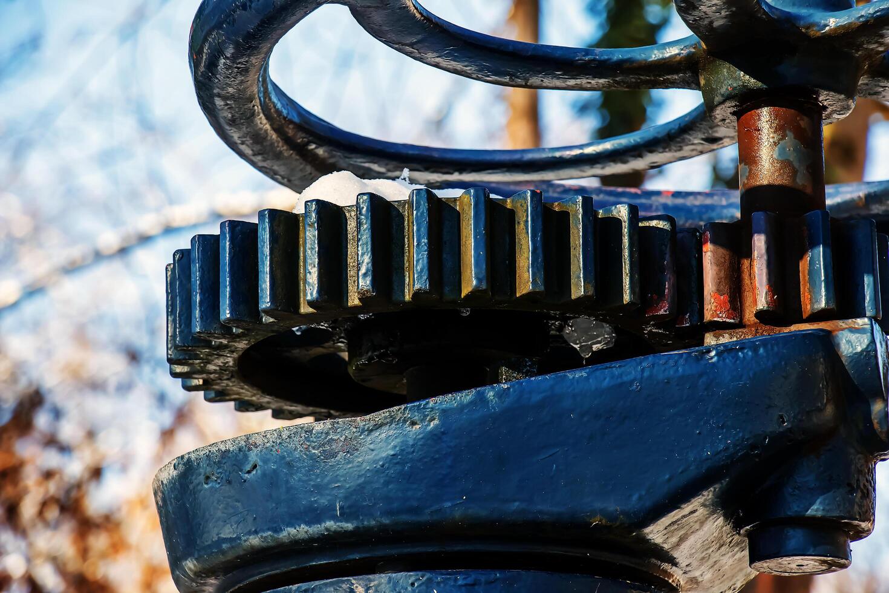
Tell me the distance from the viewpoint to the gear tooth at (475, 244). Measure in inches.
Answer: 30.6 inches.
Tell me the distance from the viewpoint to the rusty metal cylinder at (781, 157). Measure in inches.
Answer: 31.9 inches.
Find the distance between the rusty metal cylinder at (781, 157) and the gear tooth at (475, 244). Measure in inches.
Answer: 6.1 inches.
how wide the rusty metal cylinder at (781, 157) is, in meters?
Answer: 0.040 meters.
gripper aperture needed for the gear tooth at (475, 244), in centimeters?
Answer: 1.2 centimeters.
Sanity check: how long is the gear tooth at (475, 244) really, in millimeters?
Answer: 51 millimeters.
